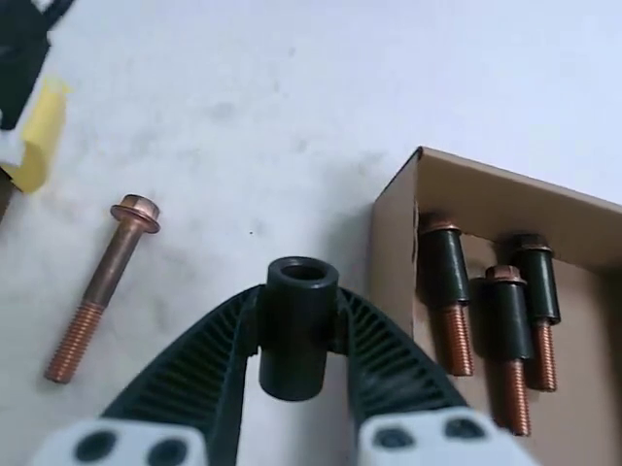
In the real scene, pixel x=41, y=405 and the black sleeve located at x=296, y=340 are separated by 4 inches, point to point.
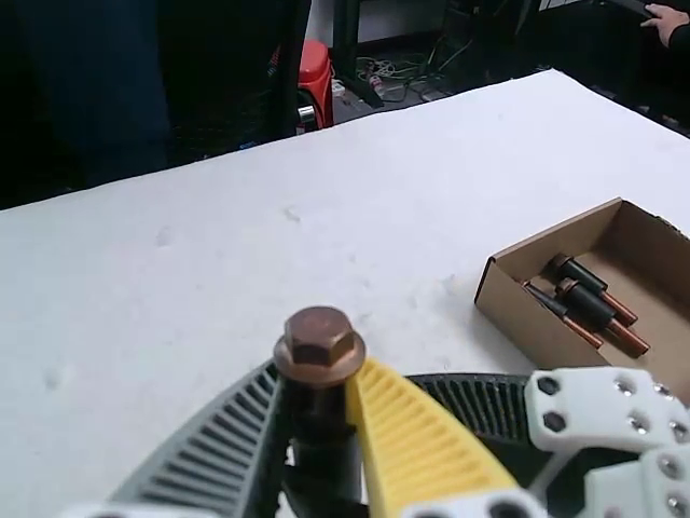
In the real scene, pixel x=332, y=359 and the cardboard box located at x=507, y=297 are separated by 10 inches, point to point.
